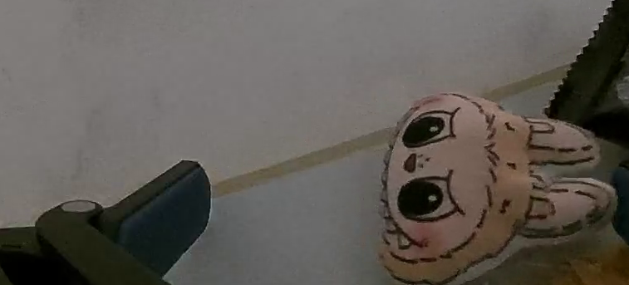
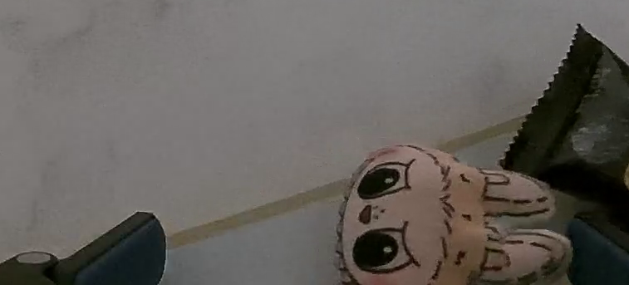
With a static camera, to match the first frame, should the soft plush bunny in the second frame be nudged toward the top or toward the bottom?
toward the top
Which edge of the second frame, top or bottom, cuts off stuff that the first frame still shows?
bottom
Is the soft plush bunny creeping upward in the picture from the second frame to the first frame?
yes
